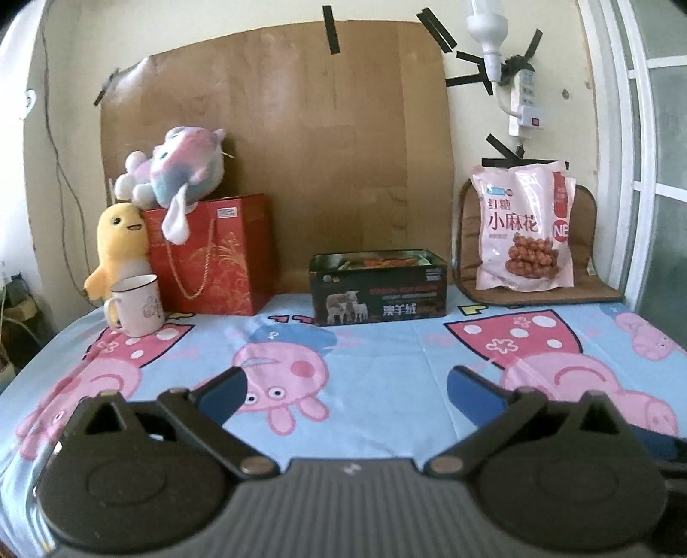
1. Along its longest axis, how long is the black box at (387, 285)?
about 0.200 m
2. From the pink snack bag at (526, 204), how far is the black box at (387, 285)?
about 0.315 m
